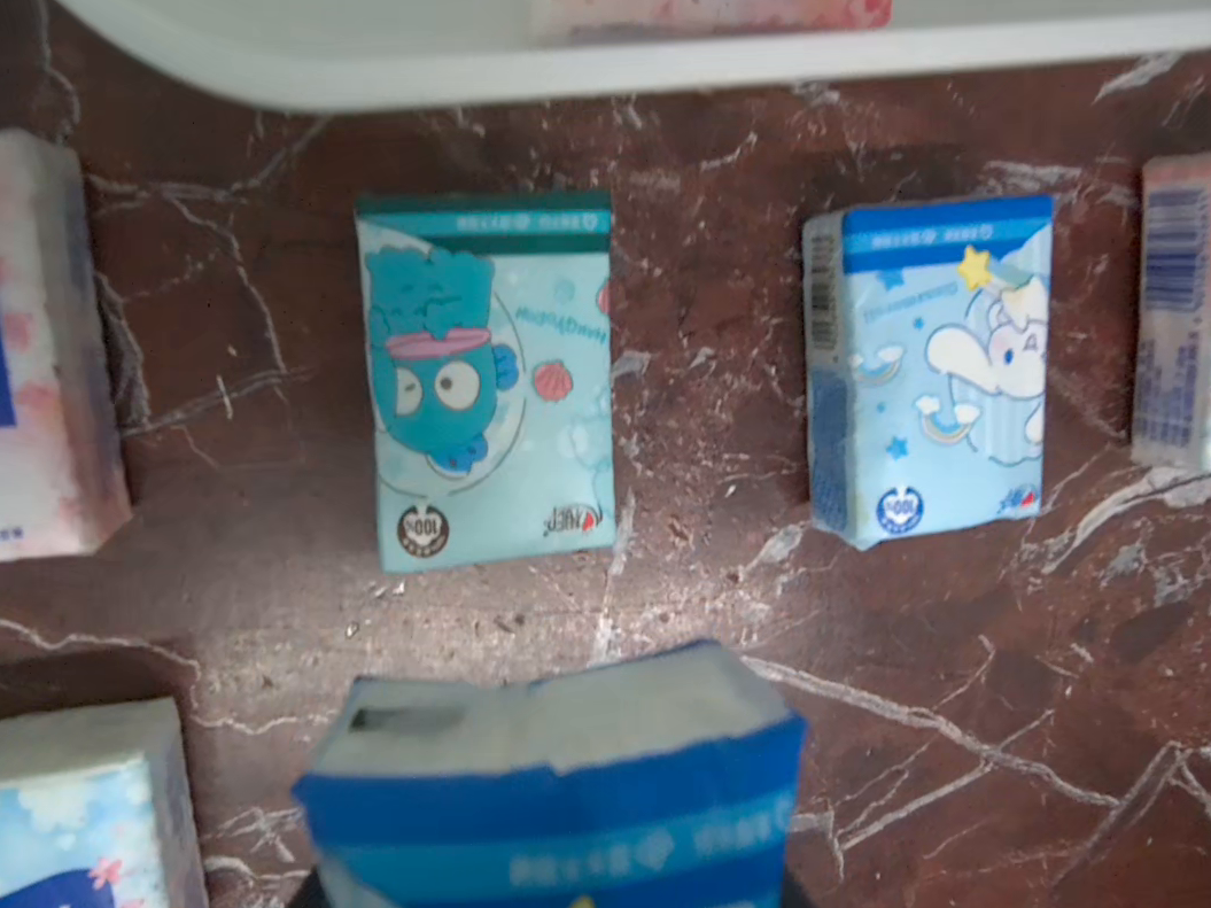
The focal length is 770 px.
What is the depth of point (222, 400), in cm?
17.8
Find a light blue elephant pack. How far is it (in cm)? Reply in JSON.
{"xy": [550, 830], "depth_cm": 6.8}
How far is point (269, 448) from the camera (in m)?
0.181
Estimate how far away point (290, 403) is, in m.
0.180
